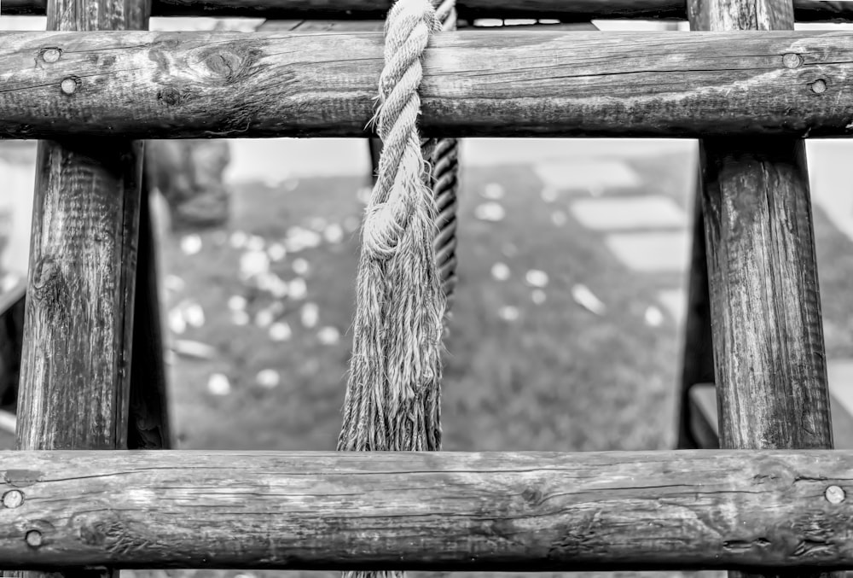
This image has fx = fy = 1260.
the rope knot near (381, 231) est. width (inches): 1.2
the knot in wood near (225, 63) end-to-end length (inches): 1.7
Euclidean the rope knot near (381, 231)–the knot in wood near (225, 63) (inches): 6.9
